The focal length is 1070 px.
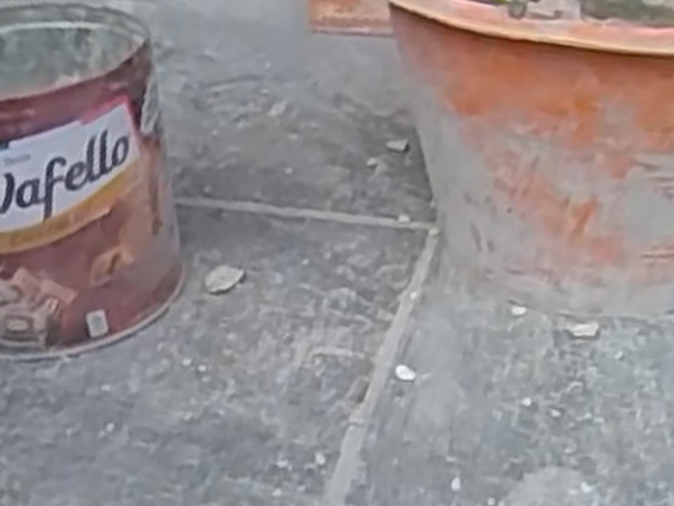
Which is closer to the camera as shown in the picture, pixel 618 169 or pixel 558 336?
pixel 618 169

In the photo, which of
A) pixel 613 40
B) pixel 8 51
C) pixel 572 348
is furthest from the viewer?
pixel 8 51

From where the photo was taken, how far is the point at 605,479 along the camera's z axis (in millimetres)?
513

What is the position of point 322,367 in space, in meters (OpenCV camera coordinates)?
(-0.008, 0.064, 0.604)

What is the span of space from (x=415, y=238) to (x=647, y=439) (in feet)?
0.772

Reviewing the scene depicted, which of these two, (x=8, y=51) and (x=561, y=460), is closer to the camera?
(x=561, y=460)

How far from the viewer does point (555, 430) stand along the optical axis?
0.546 meters

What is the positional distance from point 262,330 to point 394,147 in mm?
250

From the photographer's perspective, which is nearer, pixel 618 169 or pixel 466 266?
pixel 618 169

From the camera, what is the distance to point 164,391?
0.588 metres

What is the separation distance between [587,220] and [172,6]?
66.8cm

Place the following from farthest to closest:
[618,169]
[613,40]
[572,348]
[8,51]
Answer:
[8,51] > [572,348] > [618,169] > [613,40]

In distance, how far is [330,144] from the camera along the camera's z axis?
83.9cm

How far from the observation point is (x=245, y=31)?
1.051 m

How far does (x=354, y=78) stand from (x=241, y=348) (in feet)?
1.310

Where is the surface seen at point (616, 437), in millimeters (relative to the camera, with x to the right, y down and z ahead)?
(142, 94, 536)

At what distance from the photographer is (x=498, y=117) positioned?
57.2 cm

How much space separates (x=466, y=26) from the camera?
52.3cm

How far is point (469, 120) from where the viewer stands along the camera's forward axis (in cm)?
58.5

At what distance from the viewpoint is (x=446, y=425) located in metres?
0.555

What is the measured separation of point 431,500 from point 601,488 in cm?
8.2

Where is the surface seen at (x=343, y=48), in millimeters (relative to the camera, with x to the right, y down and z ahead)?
(7, -193, 1008)

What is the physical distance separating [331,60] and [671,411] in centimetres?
53.7
